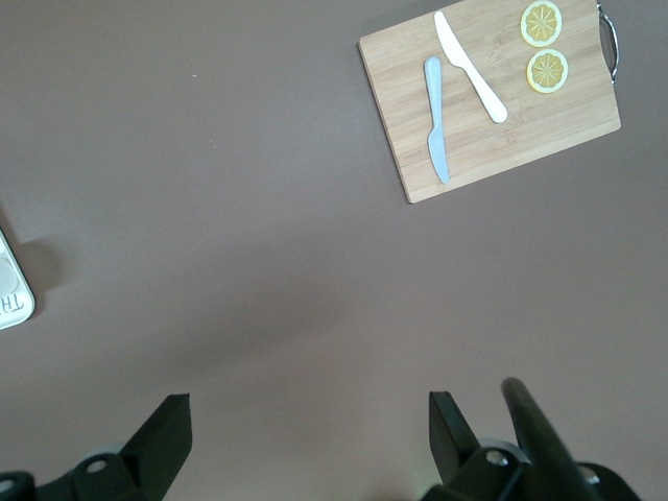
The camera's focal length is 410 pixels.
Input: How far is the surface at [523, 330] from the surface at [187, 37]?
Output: I get 66.5 centimeters.
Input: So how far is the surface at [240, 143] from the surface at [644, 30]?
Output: I get 60.3 centimeters.
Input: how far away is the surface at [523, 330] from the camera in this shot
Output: About 65.0 centimeters from the camera.
